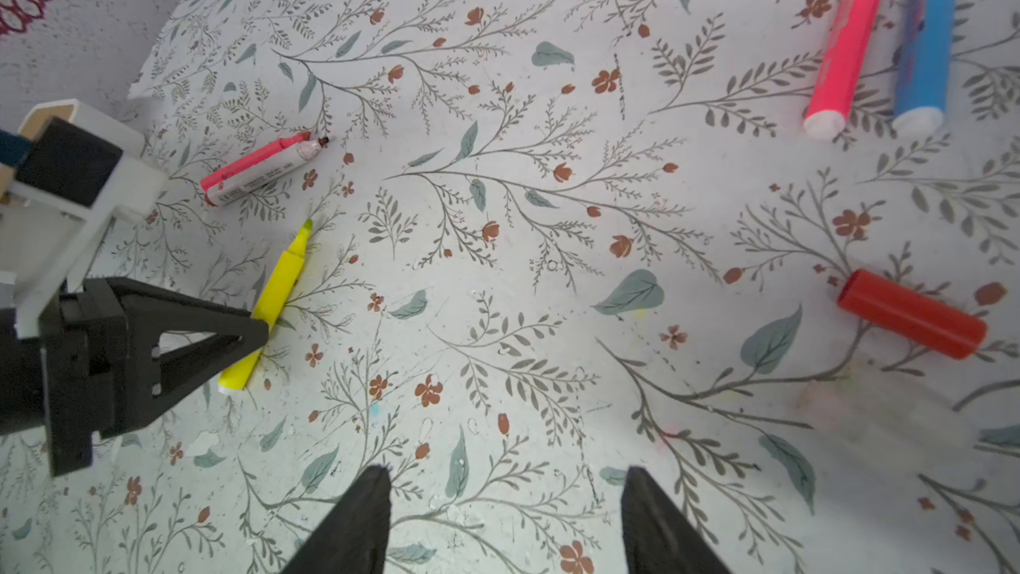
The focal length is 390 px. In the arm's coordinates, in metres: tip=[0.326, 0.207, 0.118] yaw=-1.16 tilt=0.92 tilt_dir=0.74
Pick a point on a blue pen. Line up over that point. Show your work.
Blue pen: pixel (930, 16)
Going straight down, the gripper lands at: (589, 462)
Offset right in the image ≈ 0.168 m
Offset up in the image ≈ 0.170 m
Image right, in the arm's axes = (cos(yaw), sin(yaw)) = (cos(-1.16), sin(-1.16)) = (0.399, -0.917)
Image up, in the arm's axes = (-sin(yaw), cos(yaw)) = (0.917, 0.399)
Move = offset right · image right + offset up · image up = 0.168 · (0.399, -0.917) + 0.170 · (0.917, 0.399) = (0.223, -0.086) m
New position = tip + move = (0.326, 0.207) + (0.223, -0.086) = (0.549, 0.121) m
Length of the move = √(0.223² + (-0.086)²) = 0.239 m
Lined up already (within 0.02 m)? 0.239 ≥ 0.02, so no
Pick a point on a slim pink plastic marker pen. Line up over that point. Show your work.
Slim pink plastic marker pen: pixel (832, 99)
Going straight down, the gripper lands at: (589, 462)
Offset right in the image ≈ 0.125 m
Offset up in the image ≈ 0.141 m
Image right, in the arm's axes = (cos(yaw), sin(yaw)) = (cos(-1.16), sin(-1.16)) = (0.399, -0.917)
Image up, in the arm's axes = (-sin(yaw), cos(yaw)) = (0.917, 0.399)
Move = offset right · image right + offset up · image up = 0.125 · (0.399, -0.917) + 0.141 · (0.917, 0.399) = (0.179, -0.058) m
New position = tip + move = (0.326, 0.207) + (0.179, -0.058) = (0.505, 0.149) m
Length of the move = √(0.179² + (-0.058)²) = 0.188 m
Lined up already (within 0.02 m)? 0.188 ≥ 0.02, so no
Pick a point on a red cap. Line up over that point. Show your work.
Red cap: pixel (899, 309)
Going straight down, the gripper lands at: (589, 462)
Offset right in the image ≈ 0.122 m
Offset up in the image ≈ 0.050 m
Image right, in the arm's axes = (cos(yaw), sin(yaw)) = (cos(-1.16), sin(-1.16)) = (0.399, -0.917)
Image up, in the arm's axes = (-sin(yaw), cos(yaw)) = (0.917, 0.399)
Move = offset right · image right + offset up · image up = 0.122 · (0.399, -0.917) + 0.050 · (0.917, 0.399) = (0.095, -0.092) m
New position = tip + move = (0.326, 0.207) + (0.095, -0.092) = (0.421, 0.115) m
Length of the move = √(0.095² + (-0.092)²) = 0.132 m
Lined up already (within 0.02 m)? 0.132 ≥ 0.02, so no
